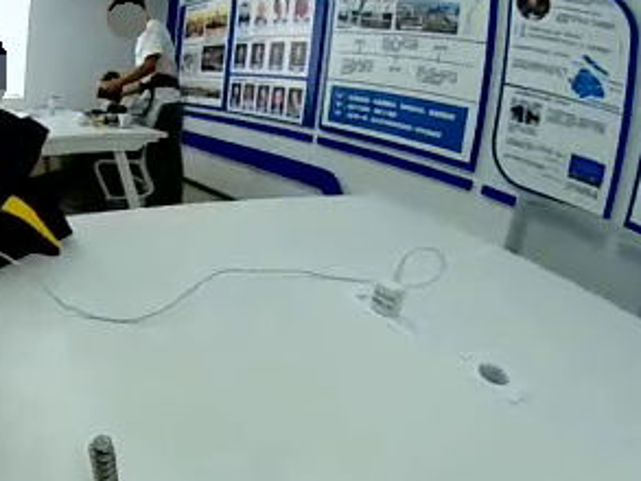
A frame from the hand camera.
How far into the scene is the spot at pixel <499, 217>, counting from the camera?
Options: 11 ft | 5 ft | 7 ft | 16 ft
7 ft
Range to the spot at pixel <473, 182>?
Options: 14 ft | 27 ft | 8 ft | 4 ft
8 ft
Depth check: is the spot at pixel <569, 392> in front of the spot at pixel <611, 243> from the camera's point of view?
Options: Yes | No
Yes
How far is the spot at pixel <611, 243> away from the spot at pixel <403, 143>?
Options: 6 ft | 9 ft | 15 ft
6 ft
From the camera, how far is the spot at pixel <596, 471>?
1 ft
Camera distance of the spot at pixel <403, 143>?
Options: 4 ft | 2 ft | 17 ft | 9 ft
9 ft
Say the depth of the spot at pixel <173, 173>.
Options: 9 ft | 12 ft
9 ft
